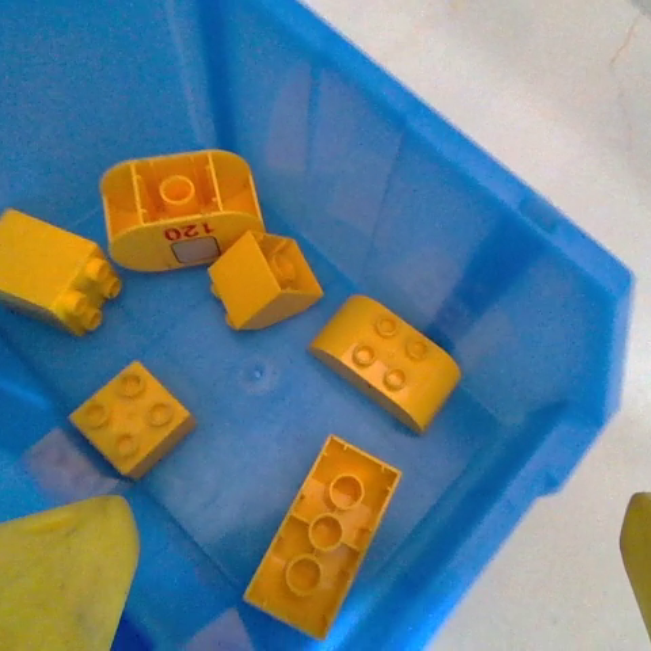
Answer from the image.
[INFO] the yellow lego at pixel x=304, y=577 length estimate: 2.5 in.
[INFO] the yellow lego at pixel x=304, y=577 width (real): 1.2 in.
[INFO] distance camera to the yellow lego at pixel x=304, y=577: 7.4 in.
